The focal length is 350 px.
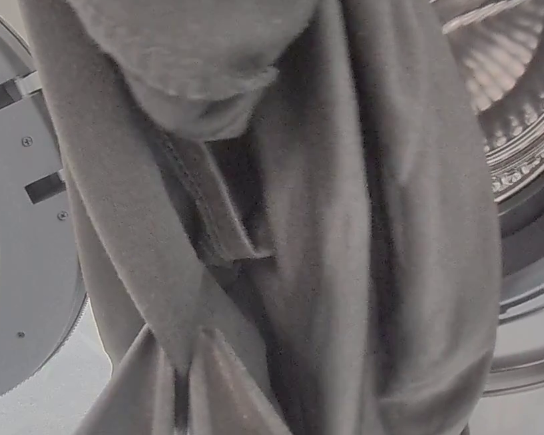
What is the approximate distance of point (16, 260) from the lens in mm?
232

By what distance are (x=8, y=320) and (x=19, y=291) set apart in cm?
3.5

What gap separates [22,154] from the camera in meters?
0.20

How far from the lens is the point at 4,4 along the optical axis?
0.635 feet

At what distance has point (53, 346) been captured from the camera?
0.28m

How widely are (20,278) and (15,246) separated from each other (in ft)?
0.10

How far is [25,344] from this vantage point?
0.26 metres

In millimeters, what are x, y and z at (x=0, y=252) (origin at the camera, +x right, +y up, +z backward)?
(-210, -39, -223)

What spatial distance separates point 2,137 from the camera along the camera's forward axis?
0.19m

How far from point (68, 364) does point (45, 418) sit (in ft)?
0.39

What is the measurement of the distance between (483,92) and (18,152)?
0.49 meters

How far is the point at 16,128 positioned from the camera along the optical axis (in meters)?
0.20

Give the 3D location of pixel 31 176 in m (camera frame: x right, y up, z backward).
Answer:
(-0.174, 0.024, -0.213)

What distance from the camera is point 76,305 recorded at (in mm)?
277

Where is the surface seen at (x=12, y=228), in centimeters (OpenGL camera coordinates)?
(-19.6, -1.8, -22.1)

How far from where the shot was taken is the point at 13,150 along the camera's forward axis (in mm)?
200
